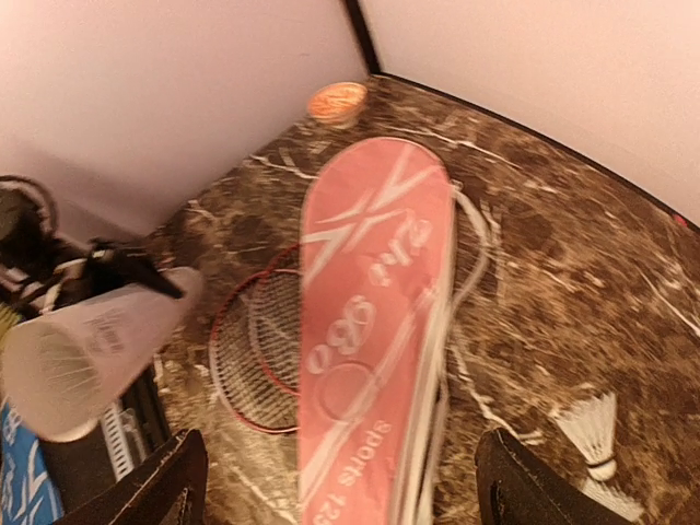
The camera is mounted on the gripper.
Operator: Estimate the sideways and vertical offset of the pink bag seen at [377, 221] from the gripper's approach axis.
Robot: right: 50 mm, down: 83 mm
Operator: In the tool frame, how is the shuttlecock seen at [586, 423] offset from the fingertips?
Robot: right: 242 mm, down: 181 mm, forward: 134 mm
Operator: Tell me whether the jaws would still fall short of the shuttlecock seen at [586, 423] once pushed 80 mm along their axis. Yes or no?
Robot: yes
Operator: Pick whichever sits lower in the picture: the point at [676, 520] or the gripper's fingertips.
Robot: the point at [676, 520]
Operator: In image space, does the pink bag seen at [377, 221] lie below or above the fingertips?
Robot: above
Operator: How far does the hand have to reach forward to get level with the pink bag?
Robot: 430 mm
